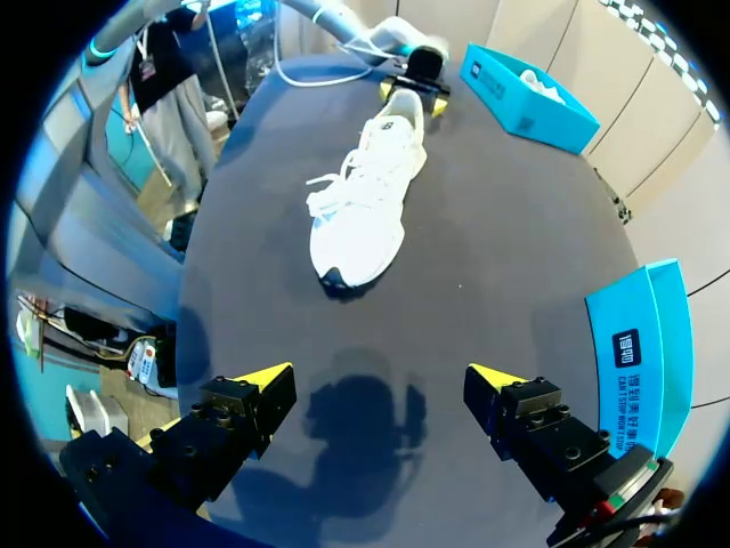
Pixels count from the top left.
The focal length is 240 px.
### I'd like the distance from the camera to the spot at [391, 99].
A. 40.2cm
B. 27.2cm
B

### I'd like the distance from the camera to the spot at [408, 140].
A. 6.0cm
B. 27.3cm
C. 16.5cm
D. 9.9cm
B

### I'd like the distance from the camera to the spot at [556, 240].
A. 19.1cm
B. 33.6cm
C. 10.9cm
B

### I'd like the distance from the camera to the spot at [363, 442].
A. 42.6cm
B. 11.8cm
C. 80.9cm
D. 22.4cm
D

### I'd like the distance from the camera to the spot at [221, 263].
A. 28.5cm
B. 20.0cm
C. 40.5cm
A

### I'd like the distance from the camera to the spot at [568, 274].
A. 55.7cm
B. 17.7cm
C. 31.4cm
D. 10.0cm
C

